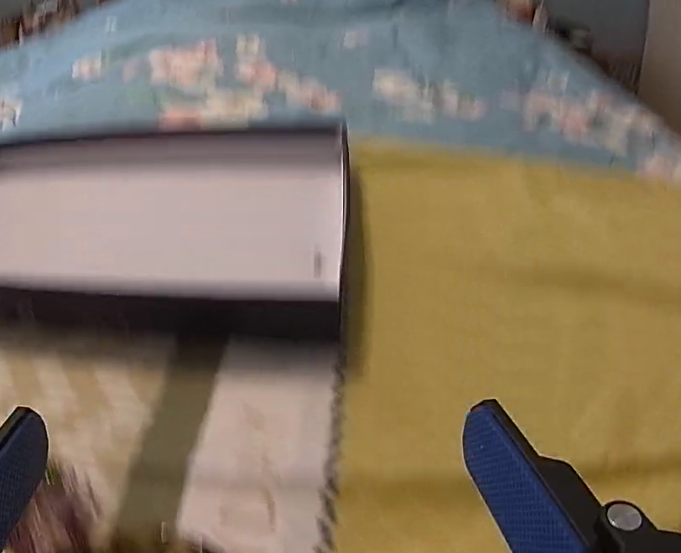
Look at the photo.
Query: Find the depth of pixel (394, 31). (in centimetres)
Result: ~114.8 cm
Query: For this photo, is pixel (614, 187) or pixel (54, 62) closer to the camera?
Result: pixel (614, 187)
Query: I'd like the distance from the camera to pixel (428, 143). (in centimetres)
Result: ~58.9 cm
